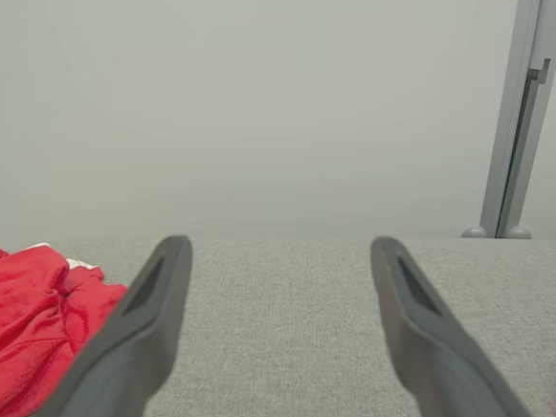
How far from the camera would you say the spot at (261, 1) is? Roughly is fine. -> 649 mm from the camera.
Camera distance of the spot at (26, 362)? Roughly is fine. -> 266 mm or so.
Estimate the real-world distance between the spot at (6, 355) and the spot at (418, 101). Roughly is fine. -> roughly 601 mm
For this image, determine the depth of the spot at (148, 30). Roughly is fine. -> About 680 mm from the camera.
